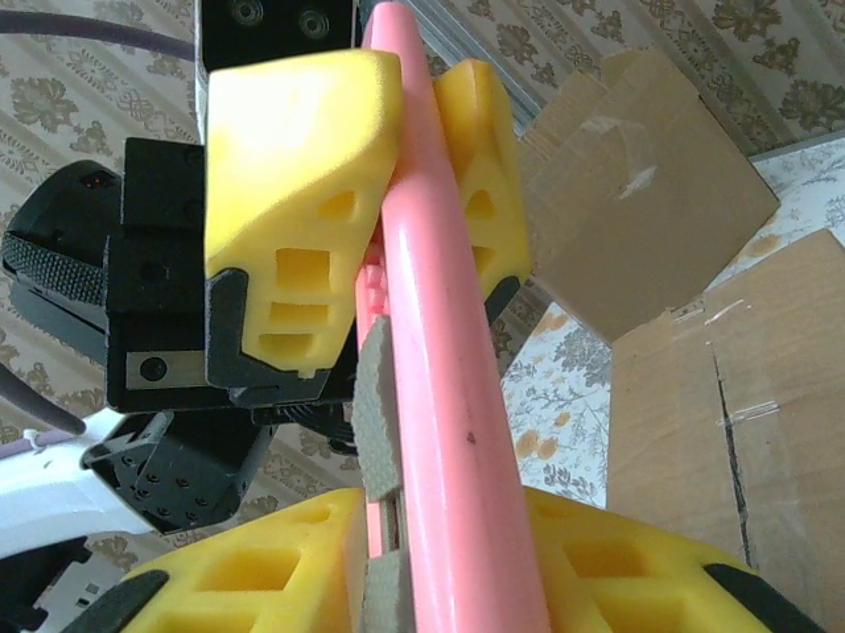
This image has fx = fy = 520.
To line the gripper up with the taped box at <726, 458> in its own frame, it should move 13.1 cm right and 7.9 cm down.
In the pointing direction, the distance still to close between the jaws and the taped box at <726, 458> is 10.6 cm.
